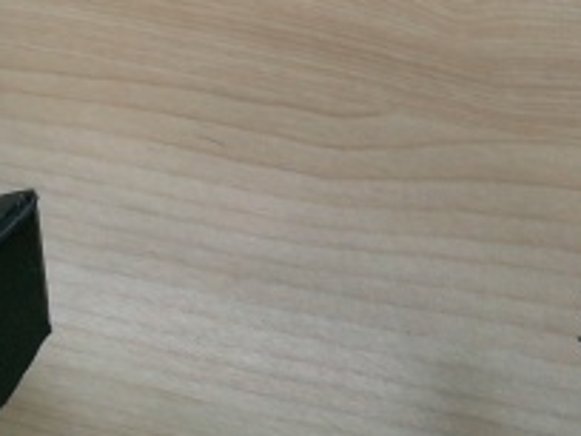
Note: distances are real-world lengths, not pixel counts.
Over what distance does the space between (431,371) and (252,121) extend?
7.5 centimetres

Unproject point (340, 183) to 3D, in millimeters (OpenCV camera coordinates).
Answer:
(12, -9, 154)

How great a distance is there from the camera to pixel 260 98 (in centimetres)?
16.4

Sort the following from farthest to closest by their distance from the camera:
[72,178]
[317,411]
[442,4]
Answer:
[442,4], [72,178], [317,411]

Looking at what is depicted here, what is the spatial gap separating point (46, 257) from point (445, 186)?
0.321 feet

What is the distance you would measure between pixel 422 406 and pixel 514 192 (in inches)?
2.20

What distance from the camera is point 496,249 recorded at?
0.479 ft

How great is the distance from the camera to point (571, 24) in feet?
0.568

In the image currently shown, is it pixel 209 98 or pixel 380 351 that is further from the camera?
pixel 209 98

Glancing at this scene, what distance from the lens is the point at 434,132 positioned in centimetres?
15.9

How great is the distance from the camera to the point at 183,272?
145 millimetres

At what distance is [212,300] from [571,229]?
0.085 metres

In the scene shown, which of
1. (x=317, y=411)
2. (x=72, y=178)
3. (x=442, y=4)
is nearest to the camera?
(x=317, y=411)

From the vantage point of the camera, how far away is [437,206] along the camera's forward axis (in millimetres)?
151

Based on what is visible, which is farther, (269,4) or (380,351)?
(269,4)

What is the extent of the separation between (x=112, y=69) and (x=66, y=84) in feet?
0.043

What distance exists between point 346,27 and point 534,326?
93 millimetres

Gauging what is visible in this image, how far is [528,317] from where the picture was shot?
0.458 feet

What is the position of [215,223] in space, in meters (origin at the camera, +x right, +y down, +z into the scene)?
(-0.018, 0.001, 0.150)

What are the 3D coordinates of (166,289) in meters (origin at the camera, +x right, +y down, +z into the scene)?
(-0.029, 0.016, 0.143)

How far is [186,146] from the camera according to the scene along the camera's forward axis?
0.159m

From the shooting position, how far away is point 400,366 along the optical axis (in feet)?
0.445

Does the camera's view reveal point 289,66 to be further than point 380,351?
Yes
